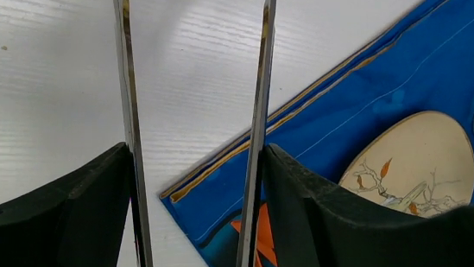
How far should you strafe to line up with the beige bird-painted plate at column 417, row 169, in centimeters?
22.4 cm to the right
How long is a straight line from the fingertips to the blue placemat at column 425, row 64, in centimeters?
28.7 cm
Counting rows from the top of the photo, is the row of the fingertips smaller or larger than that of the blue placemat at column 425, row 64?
larger
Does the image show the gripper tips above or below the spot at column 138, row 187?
above
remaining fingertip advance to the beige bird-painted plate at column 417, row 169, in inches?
3.6 in
